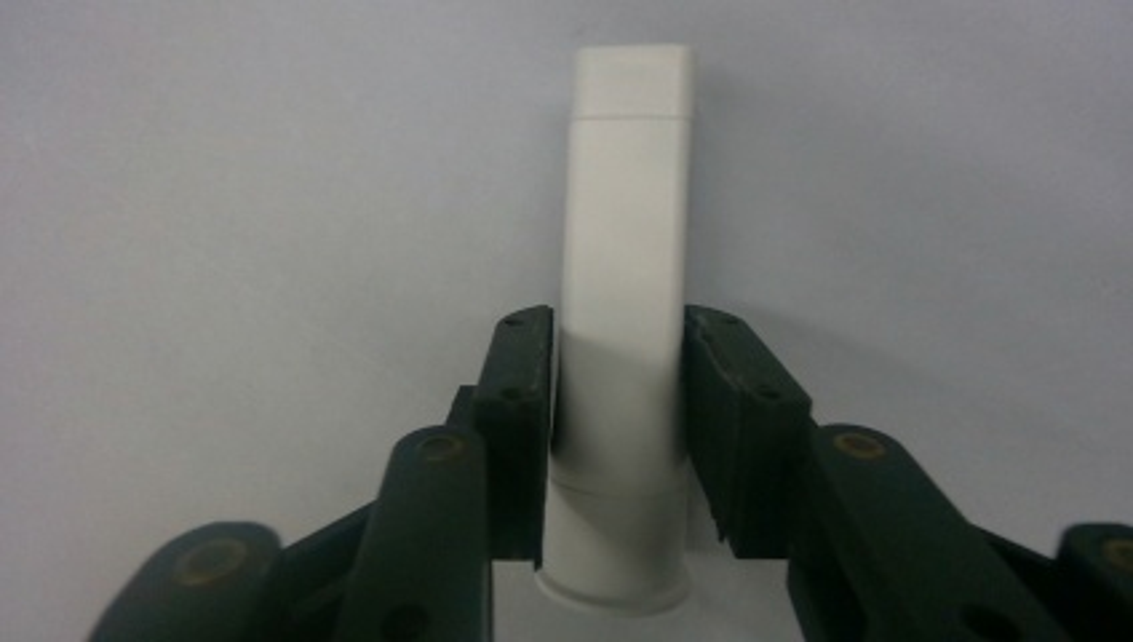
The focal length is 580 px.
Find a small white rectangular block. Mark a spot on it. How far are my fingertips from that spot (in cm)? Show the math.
Where the fingertips would meet: at (611, 354), depth ≈ 11.2 cm
Small white rectangular block: at (626, 335), depth ≈ 8.1 cm
Ahead = object depth − fingertip depth = 8.1 − 11.2 = -3.1 cm
Right of the fingertips ≈ 0.0 cm
Down from the fingertips ≈ -0.4 cm
Straight-line distance = √(ahead² + right² + down²) = √((-3.1)² + 0.0² + (-0.4)²) = 3.1 cm
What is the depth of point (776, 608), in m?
0.110
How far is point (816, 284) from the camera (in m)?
0.106
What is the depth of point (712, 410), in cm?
7.4
